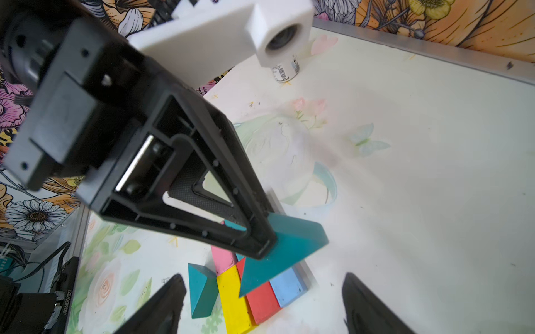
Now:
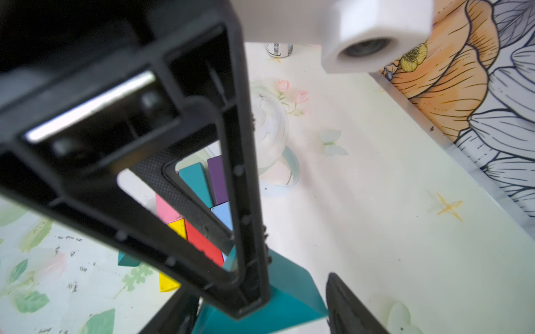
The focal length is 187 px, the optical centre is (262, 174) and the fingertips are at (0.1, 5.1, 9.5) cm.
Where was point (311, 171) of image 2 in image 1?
[350, 179]
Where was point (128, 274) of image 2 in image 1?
[204, 324]
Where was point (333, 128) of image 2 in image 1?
[363, 124]
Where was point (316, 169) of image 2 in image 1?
[354, 174]
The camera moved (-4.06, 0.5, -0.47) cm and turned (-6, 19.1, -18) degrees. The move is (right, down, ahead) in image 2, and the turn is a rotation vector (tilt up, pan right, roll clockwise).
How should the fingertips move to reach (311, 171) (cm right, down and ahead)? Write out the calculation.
Match in image 1: (350, 179)
Lens distortion: small
Without the rotation = (350, 179) rotated by (6, -19.1, 18) degrees = (280, 175)
Shift in x = 280 - 311 = -31 px
Pixels from centre = 280 - 262 = 18 px
Depth = (focal length · move right - pixels from centre · move ahead) / shift = (187 · (-4.06) - 18 · (-0.47)) / (-31) = (-759.22 - (-8.46)) / (-31) = -750.76 / (-31) = 24.2 cm
Right of the camera = (x - centre x) · depth / focal length = (311 - 262) · 24.2 / 187 = 6.3 cm
Down from the camera = (y - centre y) · depth / focal length = (171 - 174) · 24.2 / 187 = -0.4 cm
From the fingertips = (right, down, depth) - fingertips = (6.3, -0.4, 24.2) - (0.1, 5.1, 9.5) = (6.2, -5.5, 14.7) cm
Between the fingers? no
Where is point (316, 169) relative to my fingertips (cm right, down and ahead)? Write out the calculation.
Match in image 1: (354, 174)
Lens distortion: small
Without the rotation = (354, 174) rotated by (6, -19.1, 18) degrees = (285, 172)
Shift in x = 285 - 316 = -31 px
Pixels from centre = 285 - 262 = 23 px
Depth = (focal length · move right - pixels from centre · move ahead) / shift = (187 · (-4.06) - 23 · (-0.47)) / (-31) = (-759.22 - (-10.81)) / (-31) = -748.41 / (-31) = 24.1 cm
Right of the camera = (x - centre x) · depth / focal length = (316 - 262) · 24.1 / 187 = 7.0 cm
Down from the camera = (y - centre y) · depth / focal length = (169 - 174) · 24.1 / 187 = -0.6 cm
From the fingertips = (right, down, depth) - fingertips = (7.0, -0.6, 24.1) - (0.1, 5.1, 9.5) = (6.9, -5.7, 14.6) cm
Between the fingers? no
